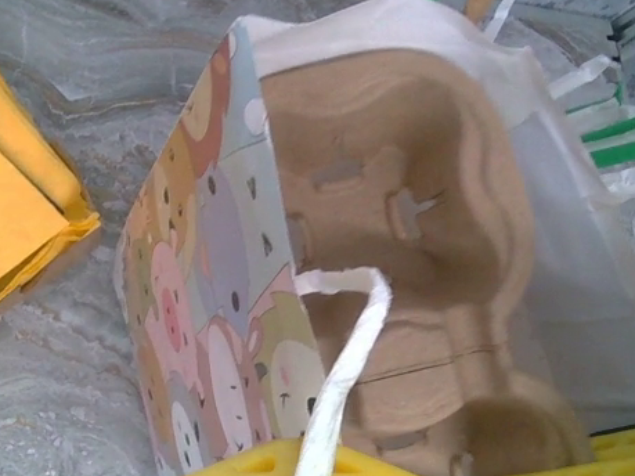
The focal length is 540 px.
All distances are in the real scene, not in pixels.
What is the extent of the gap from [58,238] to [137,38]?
0.635 ft

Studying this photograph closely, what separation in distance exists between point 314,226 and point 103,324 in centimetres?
21.7

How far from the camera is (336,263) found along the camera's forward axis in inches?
8.05

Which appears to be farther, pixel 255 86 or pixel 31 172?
pixel 31 172

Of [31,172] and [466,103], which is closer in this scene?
[466,103]

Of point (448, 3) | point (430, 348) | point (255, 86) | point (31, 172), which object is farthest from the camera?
point (448, 3)

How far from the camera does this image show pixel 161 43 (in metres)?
0.427

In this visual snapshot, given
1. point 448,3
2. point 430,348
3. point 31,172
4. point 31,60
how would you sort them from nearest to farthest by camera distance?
point 430,348 → point 31,172 → point 31,60 → point 448,3

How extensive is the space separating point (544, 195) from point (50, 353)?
0.304 metres

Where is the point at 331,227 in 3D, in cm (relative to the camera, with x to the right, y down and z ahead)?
(0.5, -0.4, 20.7)

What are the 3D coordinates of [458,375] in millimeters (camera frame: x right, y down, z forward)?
(46, 45, 178)

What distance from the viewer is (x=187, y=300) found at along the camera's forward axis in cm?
19.9

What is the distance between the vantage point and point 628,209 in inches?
24.57

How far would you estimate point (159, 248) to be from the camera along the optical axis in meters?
0.226

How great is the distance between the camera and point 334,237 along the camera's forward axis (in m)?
0.207

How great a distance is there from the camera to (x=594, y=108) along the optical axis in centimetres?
33.3

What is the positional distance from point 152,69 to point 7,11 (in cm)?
10.6

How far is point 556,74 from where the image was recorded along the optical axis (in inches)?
24.64

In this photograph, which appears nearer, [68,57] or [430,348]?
[430,348]

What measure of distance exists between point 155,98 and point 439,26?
0.940 feet

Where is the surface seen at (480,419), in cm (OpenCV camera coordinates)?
(5.7, 6.4, 19.0)

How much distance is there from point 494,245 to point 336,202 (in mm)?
60

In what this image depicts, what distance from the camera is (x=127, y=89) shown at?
406mm
